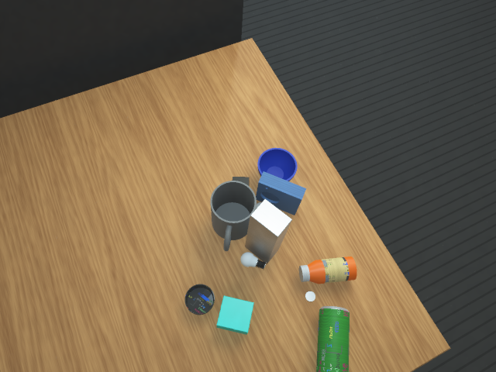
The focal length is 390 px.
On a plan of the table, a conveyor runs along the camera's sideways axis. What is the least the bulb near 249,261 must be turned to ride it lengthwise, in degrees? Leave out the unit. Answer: 20
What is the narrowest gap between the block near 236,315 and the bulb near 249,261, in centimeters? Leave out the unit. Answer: 7
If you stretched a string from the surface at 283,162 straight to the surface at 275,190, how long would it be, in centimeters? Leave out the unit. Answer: 12
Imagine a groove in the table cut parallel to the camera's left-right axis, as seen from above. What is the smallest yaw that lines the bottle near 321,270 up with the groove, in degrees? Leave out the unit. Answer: 7
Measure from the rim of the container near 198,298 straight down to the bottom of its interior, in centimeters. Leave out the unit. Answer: 2
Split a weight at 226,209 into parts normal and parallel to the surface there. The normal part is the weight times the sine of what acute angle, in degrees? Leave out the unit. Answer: 90
